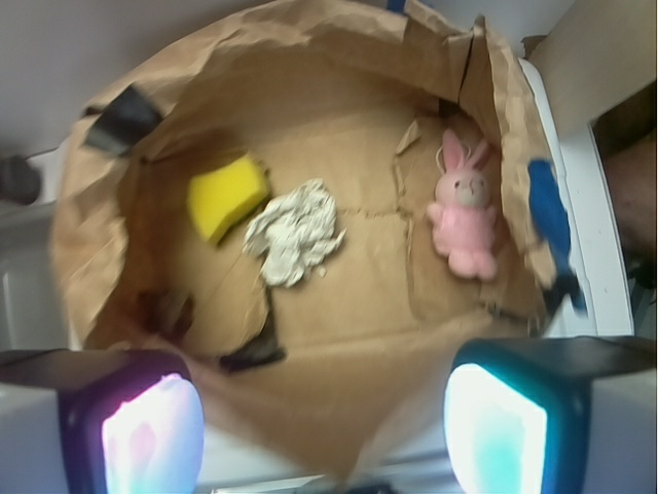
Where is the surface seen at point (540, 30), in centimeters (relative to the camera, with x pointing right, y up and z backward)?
(17.4, 16.9, -23.7)

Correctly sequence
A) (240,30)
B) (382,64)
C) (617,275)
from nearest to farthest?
(240,30)
(382,64)
(617,275)

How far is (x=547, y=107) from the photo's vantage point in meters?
0.26

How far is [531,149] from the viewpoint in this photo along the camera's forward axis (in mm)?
152

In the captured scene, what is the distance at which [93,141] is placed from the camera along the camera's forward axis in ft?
0.53

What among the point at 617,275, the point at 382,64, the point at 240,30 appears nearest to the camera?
the point at 240,30

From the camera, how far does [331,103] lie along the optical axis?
263 mm

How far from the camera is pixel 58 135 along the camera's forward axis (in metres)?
0.29

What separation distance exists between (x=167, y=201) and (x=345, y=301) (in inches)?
6.36

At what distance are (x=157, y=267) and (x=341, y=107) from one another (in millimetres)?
191

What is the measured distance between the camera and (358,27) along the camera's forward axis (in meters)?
0.17

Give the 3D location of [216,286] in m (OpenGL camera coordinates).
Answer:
(-0.074, -0.027, -0.261)

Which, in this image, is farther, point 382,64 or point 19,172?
point 19,172

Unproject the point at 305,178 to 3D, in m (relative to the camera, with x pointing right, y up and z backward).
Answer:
(-0.005, 0.057, -0.266)

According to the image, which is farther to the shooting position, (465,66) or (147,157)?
(147,157)

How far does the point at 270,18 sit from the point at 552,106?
23.4 cm

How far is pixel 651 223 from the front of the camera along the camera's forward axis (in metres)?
0.32

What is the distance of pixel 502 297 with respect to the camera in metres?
0.21

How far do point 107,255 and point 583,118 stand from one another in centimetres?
32.7

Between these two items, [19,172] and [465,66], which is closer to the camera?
[465,66]

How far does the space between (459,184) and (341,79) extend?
11.6 centimetres

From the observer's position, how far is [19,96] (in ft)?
0.75

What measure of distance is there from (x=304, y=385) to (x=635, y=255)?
43.3 centimetres
